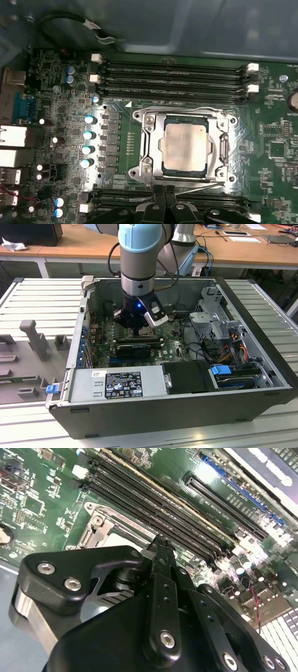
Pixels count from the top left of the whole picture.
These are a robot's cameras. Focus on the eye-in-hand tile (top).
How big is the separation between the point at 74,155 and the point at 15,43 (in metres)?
0.105

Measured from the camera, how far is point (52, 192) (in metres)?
0.184

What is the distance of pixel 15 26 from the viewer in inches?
5.69

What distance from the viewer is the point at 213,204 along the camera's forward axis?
17.9 cm

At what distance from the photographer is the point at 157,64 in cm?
19.9

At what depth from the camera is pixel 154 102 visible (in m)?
0.196

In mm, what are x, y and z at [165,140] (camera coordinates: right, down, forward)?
(15, 27, 184)

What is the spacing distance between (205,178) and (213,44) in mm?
123

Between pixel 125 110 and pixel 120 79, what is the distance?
0.031 meters

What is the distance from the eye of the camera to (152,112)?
0.193 m

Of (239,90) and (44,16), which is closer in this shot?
(44,16)

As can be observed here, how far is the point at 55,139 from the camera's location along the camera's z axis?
18.0 centimetres

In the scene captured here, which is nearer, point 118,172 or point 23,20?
point 23,20

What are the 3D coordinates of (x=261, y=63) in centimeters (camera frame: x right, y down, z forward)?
(11.5, -4.9, 20.2)

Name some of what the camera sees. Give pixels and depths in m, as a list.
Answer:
- cpu cover (148,140): 0.186 m
- thin locking lever (202,188): 0.183 m

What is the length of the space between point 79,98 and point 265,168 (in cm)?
19.5

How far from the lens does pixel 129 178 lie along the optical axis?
18.6 centimetres
